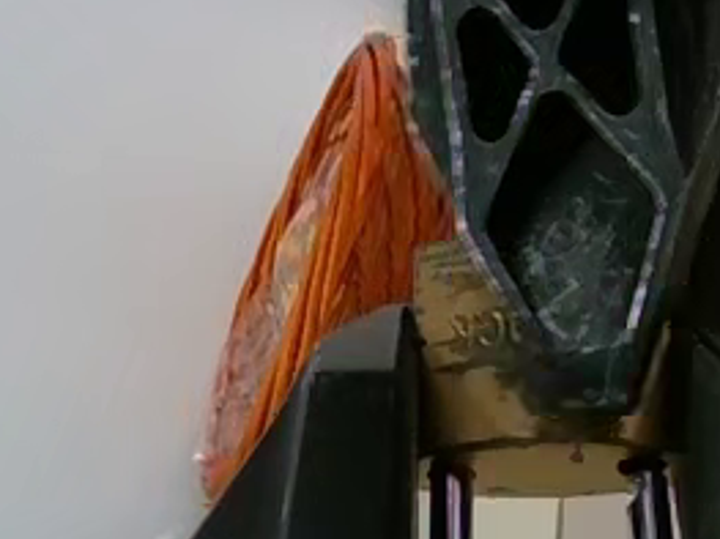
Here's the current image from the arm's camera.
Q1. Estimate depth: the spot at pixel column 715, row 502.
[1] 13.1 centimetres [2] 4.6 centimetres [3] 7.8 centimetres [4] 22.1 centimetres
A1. 3

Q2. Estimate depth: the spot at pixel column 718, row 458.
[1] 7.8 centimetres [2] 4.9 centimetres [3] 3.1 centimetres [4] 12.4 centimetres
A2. 1

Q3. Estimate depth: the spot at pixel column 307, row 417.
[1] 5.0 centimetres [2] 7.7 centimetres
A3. 2

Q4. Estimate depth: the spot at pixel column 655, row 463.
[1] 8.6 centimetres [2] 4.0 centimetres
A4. 1

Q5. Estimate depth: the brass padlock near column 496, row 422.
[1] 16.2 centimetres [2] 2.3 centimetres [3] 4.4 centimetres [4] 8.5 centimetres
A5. 4

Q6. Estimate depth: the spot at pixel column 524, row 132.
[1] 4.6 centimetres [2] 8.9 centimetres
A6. 2

